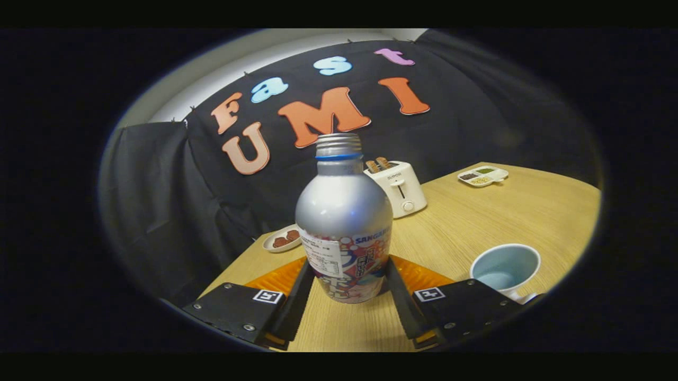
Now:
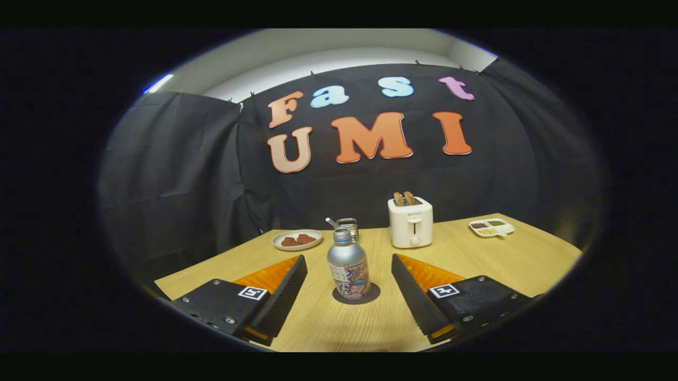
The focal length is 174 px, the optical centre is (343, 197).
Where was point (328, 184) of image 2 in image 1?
[296, 173]
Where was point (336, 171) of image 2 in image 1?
[299, 157]
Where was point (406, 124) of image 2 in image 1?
[354, 95]
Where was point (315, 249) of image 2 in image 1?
hidden
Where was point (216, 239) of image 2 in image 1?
[215, 258]
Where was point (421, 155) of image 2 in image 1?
[380, 121]
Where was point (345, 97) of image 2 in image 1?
[284, 86]
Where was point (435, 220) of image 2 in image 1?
[421, 180]
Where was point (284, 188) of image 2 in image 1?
[256, 190]
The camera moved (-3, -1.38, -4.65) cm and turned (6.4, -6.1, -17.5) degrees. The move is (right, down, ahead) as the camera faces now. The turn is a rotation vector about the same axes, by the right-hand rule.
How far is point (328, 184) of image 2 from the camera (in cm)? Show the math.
Same point in image 1: (296, 173)
Lens distortion: small
Without the rotation = (296, 173) rotated by (-6.4, 6.1, 17.5) degrees = (322, 183)
Disparity in x = 322 - 328 = -6 px, too small to triangulate
Depth by eye ≈ 97.6 cm
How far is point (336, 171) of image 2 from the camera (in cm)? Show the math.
Same point in image 1: (299, 157)
Lens distortion: too large to triangulate
Depth by eye ≈ 94.2 cm
